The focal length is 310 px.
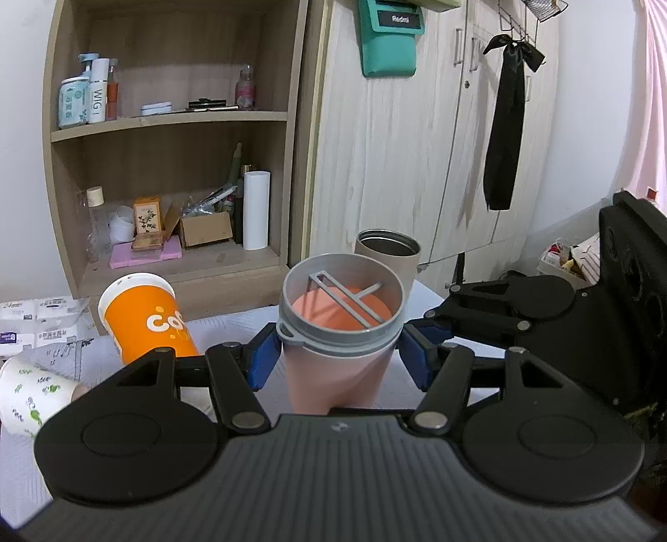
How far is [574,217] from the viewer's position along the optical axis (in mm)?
1060

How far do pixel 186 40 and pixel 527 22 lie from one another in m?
1.079

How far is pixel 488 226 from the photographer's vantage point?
1005 mm

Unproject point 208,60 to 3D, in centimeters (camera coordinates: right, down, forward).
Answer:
(-33.0, -50.6, 63.3)

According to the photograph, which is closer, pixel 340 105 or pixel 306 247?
pixel 340 105

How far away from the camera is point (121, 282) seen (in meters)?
0.249

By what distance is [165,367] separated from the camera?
7.8 centimetres

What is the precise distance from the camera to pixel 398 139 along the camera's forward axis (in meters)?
0.631

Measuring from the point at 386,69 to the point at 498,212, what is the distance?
2.385ft

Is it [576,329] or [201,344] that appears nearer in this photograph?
[576,329]

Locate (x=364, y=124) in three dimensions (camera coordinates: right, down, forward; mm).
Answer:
(53, -265, 576)

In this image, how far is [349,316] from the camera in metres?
0.148

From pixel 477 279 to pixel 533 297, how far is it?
3.496ft

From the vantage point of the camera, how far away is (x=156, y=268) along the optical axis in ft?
1.904

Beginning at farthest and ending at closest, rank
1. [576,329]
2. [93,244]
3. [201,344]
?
1. [93,244]
2. [201,344]
3. [576,329]

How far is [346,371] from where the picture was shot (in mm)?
128

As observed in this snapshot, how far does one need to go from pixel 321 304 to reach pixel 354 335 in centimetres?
3.5

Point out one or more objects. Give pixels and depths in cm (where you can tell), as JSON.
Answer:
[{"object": "white leaf-print cup", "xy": [29, 395]}, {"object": "white table", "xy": [234, 329], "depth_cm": 33.6}, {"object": "wooden shelf", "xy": [166, 166], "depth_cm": 70.0}, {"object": "beige metal tumbler", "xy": [389, 254]}, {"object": "orange paper cup", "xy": [146, 325], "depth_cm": 22.1}]
